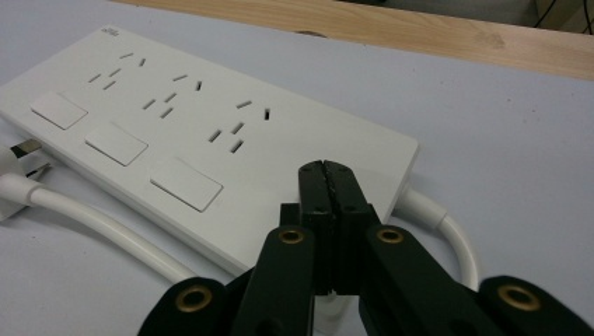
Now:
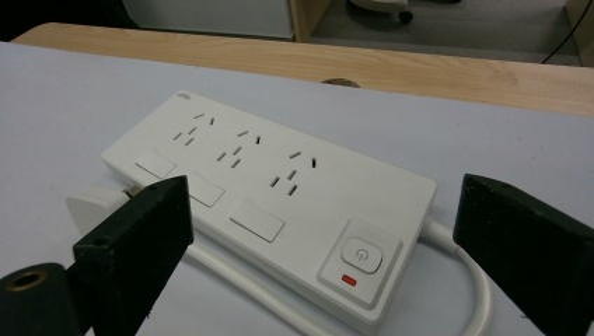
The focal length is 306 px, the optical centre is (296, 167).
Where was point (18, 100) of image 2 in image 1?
out of view
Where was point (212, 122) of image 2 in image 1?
[142, 63]
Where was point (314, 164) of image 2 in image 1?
[267, 116]
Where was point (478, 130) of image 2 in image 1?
[463, 90]
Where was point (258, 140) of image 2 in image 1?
[199, 86]
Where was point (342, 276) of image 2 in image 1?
hidden
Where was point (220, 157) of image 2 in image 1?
[147, 105]
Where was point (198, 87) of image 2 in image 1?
[136, 29]
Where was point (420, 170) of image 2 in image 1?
[397, 131]
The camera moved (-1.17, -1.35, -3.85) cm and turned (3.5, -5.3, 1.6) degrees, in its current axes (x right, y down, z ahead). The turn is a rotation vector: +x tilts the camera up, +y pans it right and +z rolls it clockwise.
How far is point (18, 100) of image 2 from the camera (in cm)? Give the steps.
In image 1: out of view, so can't triangulate
Depth by eye ≈ 33.0 cm
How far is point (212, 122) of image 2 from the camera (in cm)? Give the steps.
In image 1: (142, 63)
Lens distortion: small
Without the rotation = (142, 63) rotated by (-3.5, 5.3, -1.6) degrees = (176, 91)
Disparity in x = 176 - 212 = -36 px
Pixels from centre = 176 - 296 = -120 px
Depth = (focal length · move right - pixels from centre · move ahead) / disparity = (306 · (-1.17) - (-120) · (-3.85)) / (-36) = (-358.02 - 462) / (-36) = -820.02 / (-36) = 22.8 cm
